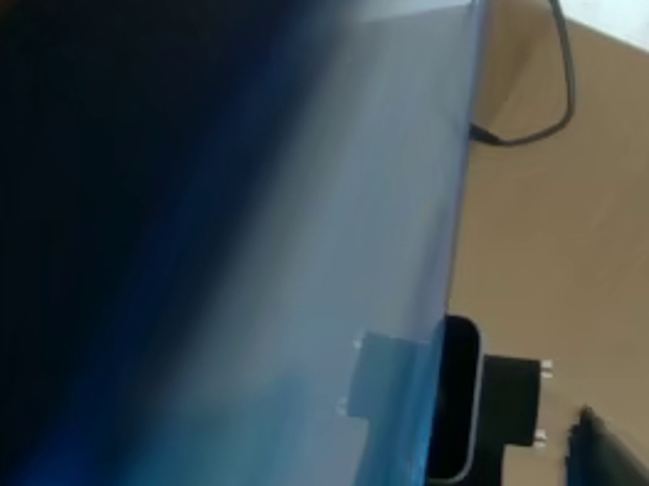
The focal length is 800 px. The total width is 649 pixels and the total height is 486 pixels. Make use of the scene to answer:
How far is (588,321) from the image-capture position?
0.886 metres

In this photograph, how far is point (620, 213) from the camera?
35.19 inches

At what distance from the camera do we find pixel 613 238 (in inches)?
35.12

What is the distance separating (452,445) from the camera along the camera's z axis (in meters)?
0.206

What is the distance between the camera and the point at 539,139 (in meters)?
0.939

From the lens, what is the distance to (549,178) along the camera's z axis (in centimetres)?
92.7

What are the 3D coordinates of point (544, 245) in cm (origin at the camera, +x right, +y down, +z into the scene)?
(25.8, 0.3, 91.7)

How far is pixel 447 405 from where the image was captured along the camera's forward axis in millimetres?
210

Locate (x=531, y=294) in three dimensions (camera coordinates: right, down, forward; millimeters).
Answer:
(241, 60, 912)

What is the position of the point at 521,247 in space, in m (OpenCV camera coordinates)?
(0.234, 0.006, 0.925)

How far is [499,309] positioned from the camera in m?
0.918

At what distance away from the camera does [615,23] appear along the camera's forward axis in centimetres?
91.9
